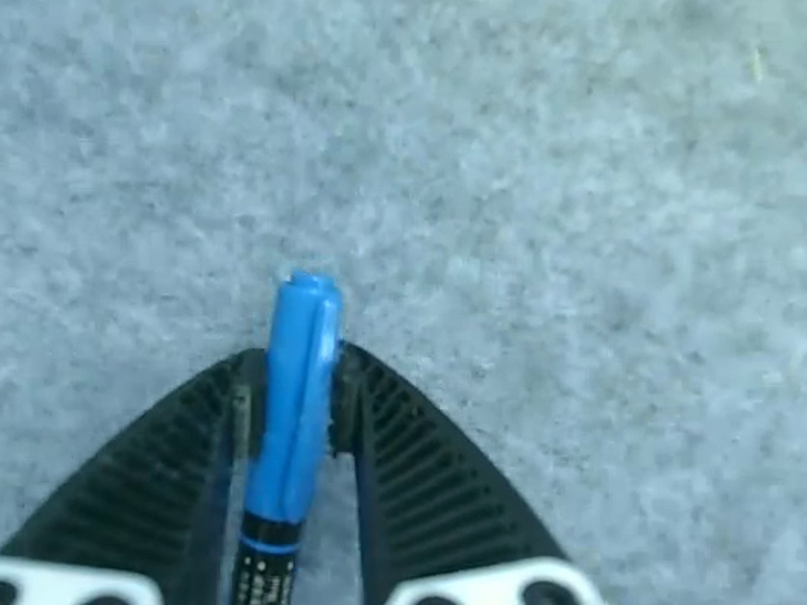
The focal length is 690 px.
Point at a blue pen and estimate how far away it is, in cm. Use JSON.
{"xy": [303, 353], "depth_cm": 12.2}
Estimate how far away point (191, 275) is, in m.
0.145
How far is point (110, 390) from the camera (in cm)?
15.0
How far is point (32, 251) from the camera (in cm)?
14.9
